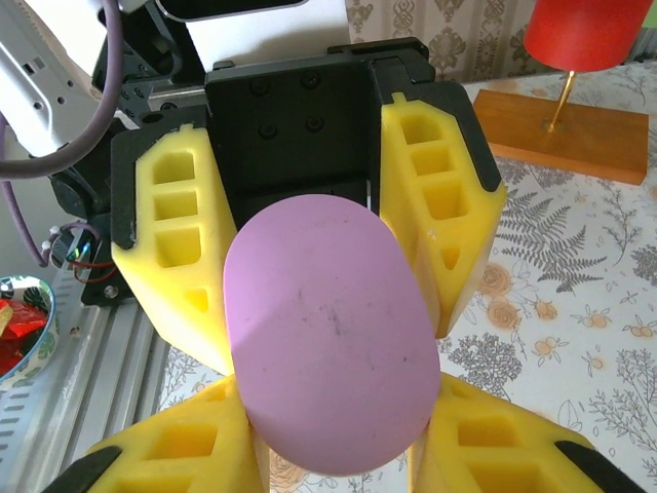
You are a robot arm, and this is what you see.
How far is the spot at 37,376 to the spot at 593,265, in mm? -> roughly 552 millimeters
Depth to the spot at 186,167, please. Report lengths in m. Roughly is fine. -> It's 0.11 meters away.
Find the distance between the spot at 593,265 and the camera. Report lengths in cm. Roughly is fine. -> I'd estimate 40 centimeters.
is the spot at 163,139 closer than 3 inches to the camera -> Nope.
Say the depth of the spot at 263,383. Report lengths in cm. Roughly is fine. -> Close to 7 centimeters.
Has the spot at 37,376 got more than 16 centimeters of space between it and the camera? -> Yep.
